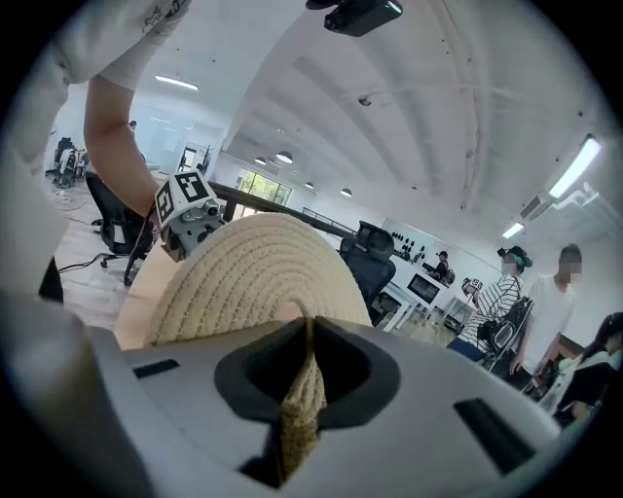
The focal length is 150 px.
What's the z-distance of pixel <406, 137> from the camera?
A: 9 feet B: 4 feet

A

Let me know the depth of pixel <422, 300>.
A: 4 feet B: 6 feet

A

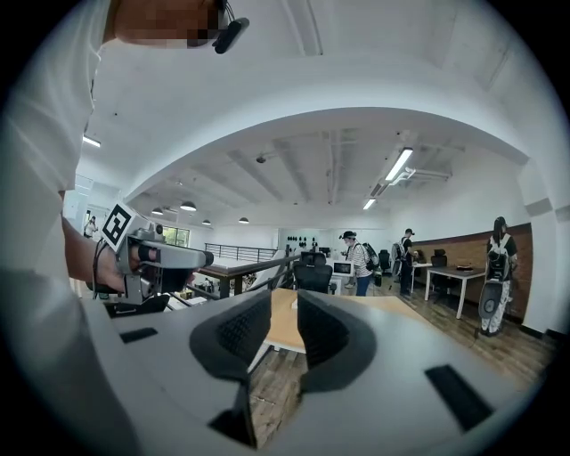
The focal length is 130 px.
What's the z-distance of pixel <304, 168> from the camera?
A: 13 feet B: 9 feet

A

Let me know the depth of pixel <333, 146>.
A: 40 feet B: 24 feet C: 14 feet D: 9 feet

D

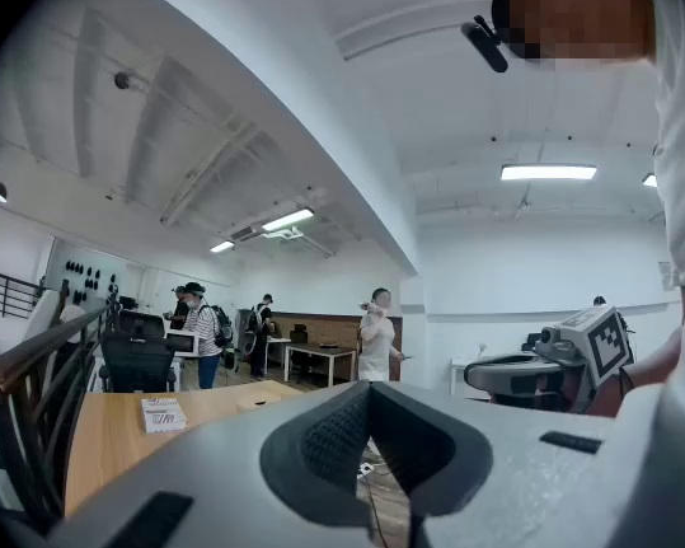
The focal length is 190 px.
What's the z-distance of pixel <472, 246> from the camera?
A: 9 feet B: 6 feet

A

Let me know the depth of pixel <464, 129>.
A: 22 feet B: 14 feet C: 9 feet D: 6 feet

D

